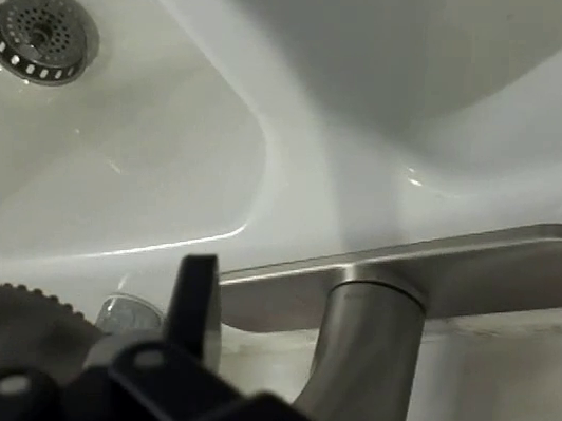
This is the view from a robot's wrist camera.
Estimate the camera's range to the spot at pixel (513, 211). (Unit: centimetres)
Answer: Around 36.5 cm.
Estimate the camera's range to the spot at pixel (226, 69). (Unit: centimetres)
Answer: Around 37.7 cm.
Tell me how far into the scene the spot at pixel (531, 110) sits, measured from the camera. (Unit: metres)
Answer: Around 0.373 m.
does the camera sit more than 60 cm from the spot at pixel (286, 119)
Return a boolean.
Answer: False
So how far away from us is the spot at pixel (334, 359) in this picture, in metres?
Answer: Around 0.396 m.
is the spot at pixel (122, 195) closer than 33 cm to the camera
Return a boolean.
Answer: False
